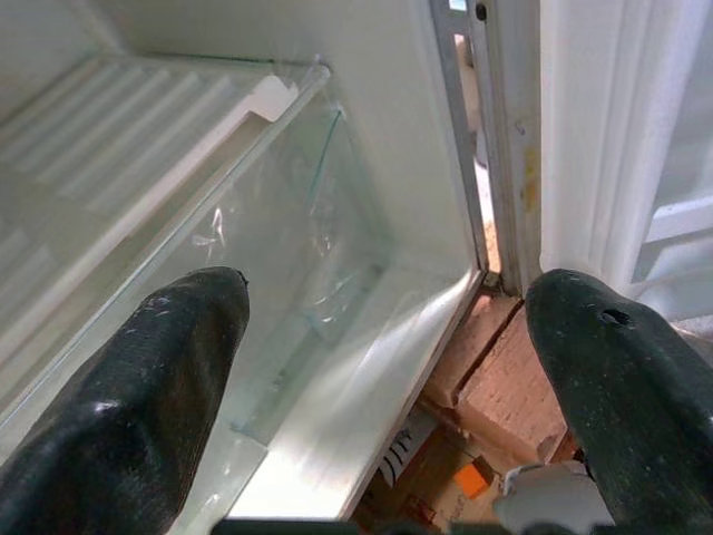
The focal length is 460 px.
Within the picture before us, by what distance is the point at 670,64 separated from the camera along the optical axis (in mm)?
169

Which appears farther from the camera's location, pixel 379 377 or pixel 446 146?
pixel 379 377

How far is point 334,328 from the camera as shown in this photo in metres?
0.44

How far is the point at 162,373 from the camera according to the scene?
0.06 m

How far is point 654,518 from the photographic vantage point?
64mm

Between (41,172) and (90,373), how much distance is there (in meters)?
0.31

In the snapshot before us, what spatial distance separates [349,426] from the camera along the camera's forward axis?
38.9 cm

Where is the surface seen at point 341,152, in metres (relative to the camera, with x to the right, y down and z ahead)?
(-0.015, -0.089, 0.357)

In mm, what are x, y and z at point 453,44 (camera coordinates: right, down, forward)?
(54, -128, 261)

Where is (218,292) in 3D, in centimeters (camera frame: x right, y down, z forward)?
(-2.7, 0.5, 8.6)

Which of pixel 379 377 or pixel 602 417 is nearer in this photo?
pixel 602 417

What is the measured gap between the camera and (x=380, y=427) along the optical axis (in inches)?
15.11

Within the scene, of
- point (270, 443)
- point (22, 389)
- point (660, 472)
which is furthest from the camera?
point (270, 443)

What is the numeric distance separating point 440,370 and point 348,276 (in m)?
0.13

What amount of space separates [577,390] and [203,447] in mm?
69

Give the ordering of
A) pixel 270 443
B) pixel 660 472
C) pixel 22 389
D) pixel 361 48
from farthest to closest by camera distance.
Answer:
pixel 270 443 > pixel 361 48 > pixel 22 389 > pixel 660 472

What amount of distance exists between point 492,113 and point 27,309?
0.895ft

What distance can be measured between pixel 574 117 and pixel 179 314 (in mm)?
241

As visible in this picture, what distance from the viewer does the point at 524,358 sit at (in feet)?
1.41

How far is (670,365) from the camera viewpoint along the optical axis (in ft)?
0.20

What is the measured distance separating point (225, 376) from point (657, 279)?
0.912 feet

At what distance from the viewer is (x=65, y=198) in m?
0.27

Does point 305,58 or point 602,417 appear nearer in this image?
point 602,417
